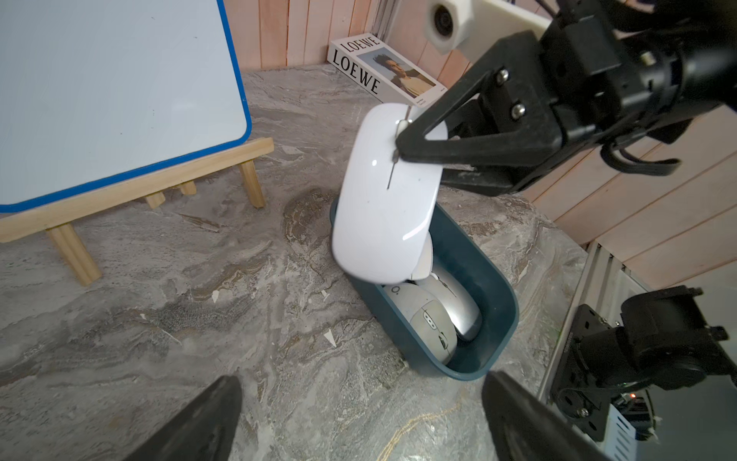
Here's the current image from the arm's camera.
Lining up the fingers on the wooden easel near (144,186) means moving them 183 mm left and 24 mm up.
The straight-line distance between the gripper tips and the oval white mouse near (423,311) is 214 mm.
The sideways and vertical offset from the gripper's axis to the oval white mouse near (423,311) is 70 mm right and 118 mm down.
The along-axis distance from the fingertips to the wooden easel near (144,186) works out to 148 mm.
